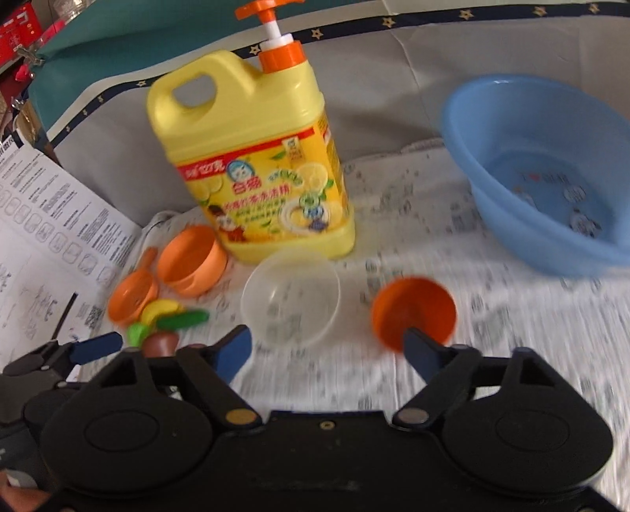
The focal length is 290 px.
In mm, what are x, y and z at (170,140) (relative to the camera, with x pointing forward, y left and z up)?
(210, 133, 102)

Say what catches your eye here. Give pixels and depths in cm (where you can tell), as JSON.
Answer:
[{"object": "clear plastic bowl", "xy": [291, 299]}, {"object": "small orange bowl", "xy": [414, 311], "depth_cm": 23.3}, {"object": "blue basin", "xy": [543, 189], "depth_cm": 27.4}, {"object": "yellow detergent jug", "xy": [252, 173], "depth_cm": 22.9}]

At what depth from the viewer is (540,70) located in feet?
0.759

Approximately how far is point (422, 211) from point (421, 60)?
192 mm

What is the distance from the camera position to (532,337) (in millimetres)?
197

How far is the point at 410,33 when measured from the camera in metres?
0.257

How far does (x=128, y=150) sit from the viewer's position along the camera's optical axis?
0.407 metres

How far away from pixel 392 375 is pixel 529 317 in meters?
0.131

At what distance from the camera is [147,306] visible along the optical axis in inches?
12.27

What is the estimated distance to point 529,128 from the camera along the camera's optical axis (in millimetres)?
280

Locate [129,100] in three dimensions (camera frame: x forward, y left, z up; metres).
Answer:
(0.328, 0.306, 0.247)

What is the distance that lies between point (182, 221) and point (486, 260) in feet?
1.397

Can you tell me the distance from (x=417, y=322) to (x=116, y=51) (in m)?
0.569

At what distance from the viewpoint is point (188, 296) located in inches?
12.52

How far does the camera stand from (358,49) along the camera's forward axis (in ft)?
0.955

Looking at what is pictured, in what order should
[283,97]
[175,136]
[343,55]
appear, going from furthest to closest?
1. [343,55]
2. [175,136]
3. [283,97]

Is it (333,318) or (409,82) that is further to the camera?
(409,82)

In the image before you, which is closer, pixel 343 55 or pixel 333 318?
pixel 333 318
